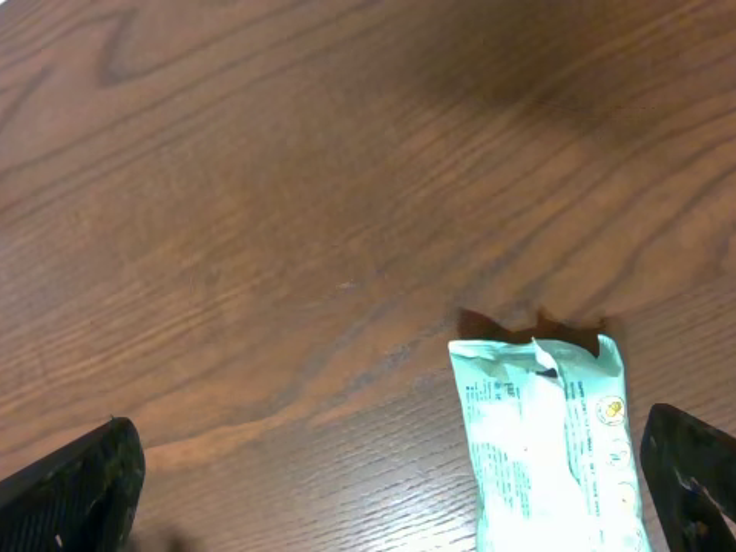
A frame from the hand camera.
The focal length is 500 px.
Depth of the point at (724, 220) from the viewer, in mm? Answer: 219 millimeters or so.
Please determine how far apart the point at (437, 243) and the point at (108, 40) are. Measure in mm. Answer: Straight line: 256 millimeters.
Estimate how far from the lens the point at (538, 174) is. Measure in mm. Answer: Roughly 244 millimeters.
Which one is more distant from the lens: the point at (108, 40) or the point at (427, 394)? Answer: The point at (108, 40) is the more distant one.
